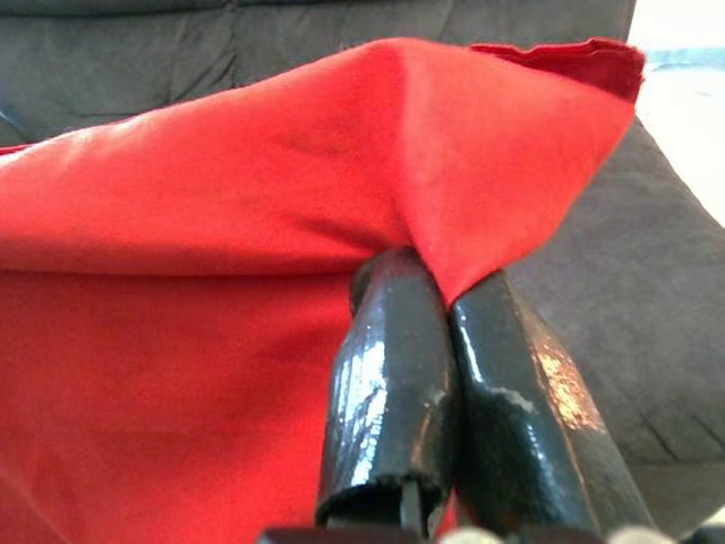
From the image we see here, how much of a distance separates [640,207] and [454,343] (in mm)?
543

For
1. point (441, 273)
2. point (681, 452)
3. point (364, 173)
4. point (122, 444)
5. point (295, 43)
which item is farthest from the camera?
point (295, 43)

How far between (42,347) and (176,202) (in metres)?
0.067

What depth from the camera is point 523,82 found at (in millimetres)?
85

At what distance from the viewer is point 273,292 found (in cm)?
10.6

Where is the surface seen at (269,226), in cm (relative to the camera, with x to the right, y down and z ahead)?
(-2.0, -0.8, 9.5)

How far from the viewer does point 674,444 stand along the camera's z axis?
0.350m

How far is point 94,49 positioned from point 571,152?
1.120m

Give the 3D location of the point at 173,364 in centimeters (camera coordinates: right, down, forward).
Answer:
(-4.8, 2.5, 11.5)

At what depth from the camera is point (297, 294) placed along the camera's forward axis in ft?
0.344

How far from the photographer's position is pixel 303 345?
106 mm

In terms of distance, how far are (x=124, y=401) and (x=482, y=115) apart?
0.375ft

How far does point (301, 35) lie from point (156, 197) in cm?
85.3

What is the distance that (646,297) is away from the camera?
15.98 inches

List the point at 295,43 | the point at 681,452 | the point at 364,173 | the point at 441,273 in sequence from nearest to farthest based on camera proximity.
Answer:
the point at 441,273, the point at 364,173, the point at 681,452, the point at 295,43

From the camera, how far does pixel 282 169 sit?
3.73 inches

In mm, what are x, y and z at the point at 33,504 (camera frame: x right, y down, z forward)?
(-99, 71, 136)

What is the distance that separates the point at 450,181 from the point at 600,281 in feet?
1.371

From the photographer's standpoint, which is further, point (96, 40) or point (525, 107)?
point (96, 40)

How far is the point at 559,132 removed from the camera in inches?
3.23

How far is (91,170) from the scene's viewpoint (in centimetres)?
9.9

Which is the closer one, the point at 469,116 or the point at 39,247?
the point at 469,116

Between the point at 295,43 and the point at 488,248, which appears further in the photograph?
the point at 295,43
